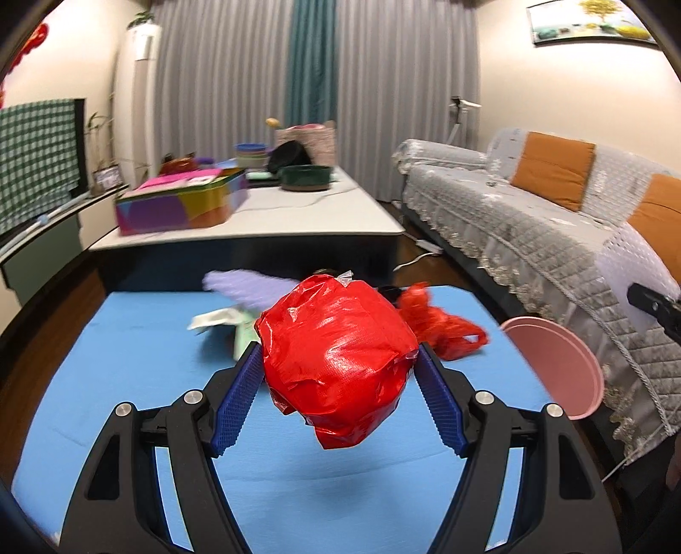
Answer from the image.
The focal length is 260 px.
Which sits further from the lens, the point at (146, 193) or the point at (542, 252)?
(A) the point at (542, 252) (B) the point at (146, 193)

(A) the point at (542, 252)

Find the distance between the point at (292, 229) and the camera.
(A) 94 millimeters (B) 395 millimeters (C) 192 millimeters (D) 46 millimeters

(B) 395 millimeters

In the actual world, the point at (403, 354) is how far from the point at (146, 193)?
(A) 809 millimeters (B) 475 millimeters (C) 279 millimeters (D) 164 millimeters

(B) 475 millimeters

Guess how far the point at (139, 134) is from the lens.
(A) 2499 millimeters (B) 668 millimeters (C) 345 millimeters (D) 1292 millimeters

(D) 1292 millimeters

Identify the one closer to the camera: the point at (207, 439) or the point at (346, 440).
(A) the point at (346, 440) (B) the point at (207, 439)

(B) the point at (207, 439)

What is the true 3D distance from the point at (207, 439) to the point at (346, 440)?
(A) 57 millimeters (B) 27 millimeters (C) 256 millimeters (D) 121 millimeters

(A) 57 millimeters

